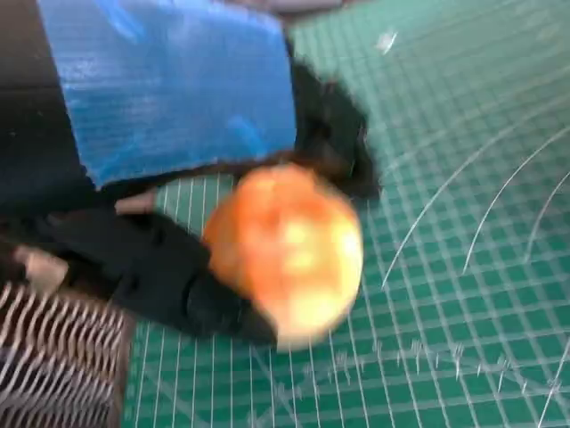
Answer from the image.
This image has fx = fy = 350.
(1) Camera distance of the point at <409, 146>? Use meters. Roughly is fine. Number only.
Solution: 0.19
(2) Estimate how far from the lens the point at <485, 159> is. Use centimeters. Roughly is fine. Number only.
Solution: 17
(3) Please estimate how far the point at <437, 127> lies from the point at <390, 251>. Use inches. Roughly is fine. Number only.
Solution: 3
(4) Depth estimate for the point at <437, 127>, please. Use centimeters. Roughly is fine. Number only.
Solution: 19
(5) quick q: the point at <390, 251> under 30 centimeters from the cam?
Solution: Yes.
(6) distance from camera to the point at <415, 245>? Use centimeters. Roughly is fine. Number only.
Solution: 16
